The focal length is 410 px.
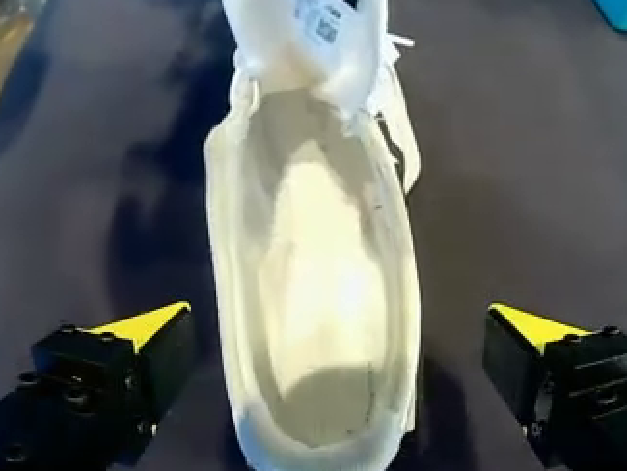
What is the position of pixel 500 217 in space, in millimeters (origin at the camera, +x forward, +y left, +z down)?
(236, -117, -8)

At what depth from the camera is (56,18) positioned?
0.35 metres

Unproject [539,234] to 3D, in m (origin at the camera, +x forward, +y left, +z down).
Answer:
(0.228, -0.141, 0.004)

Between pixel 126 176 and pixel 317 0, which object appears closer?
pixel 317 0

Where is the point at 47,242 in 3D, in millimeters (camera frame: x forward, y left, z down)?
(259, 199, 14)

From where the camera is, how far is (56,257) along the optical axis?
254 millimetres

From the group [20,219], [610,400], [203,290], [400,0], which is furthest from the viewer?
[400,0]

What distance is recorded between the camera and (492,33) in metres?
0.28

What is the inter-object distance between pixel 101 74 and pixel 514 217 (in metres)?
0.35

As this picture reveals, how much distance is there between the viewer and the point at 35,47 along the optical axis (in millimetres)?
337

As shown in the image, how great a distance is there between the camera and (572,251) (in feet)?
0.73

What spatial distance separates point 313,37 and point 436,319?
163 mm

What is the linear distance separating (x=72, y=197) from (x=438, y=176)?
0.865 ft

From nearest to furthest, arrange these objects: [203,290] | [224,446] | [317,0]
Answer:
[317,0]
[224,446]
[203,290]

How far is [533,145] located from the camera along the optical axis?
248 mm

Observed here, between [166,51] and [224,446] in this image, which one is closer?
[224,446]

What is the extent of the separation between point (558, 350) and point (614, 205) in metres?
0.22

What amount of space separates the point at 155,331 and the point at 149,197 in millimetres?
181

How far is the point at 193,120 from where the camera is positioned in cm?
28.0

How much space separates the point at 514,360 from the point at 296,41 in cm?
13.8

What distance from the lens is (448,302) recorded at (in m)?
0.22

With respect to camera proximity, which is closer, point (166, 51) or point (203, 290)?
point (203, 290)

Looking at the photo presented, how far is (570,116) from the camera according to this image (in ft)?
0.83
